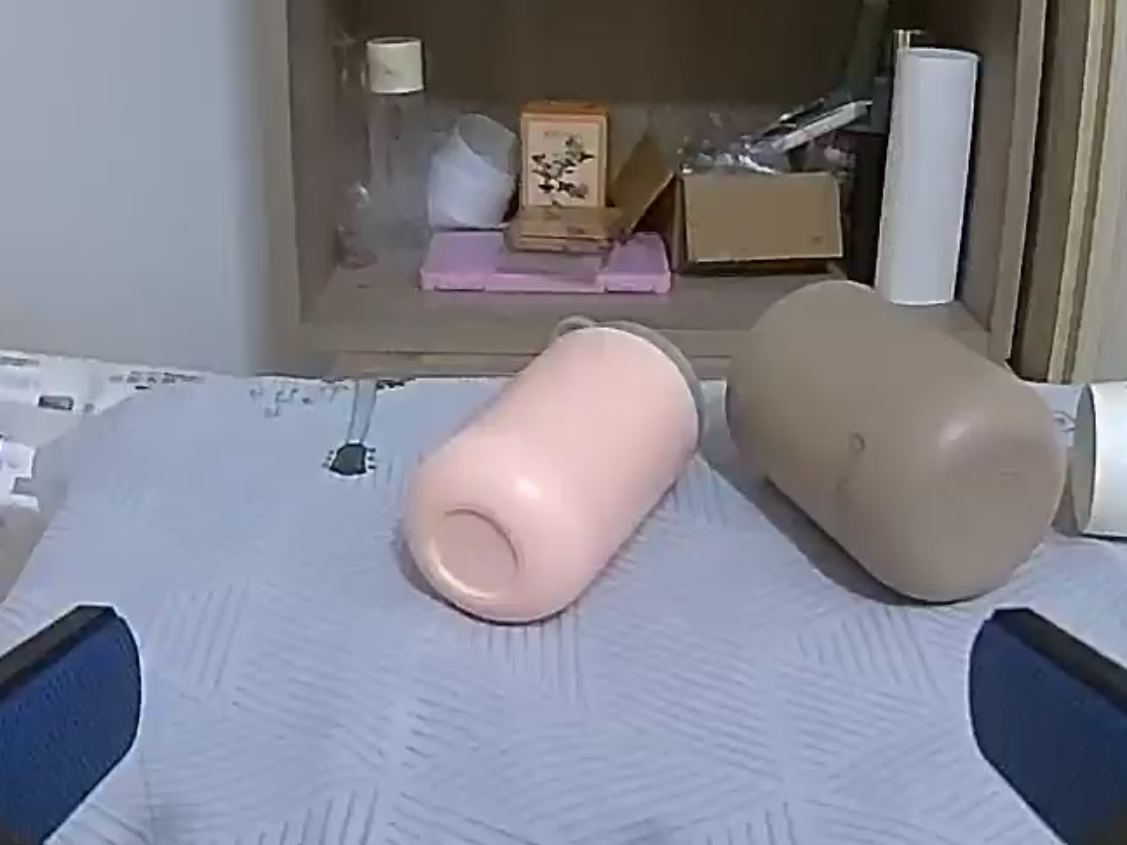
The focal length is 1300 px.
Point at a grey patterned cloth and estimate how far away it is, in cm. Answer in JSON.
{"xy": [732, 762], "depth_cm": 31.7}
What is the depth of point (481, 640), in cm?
36.8
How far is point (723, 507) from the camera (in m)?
0.44
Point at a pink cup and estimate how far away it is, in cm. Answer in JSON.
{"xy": [519, 509], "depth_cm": 35.7}
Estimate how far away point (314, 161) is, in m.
0.86
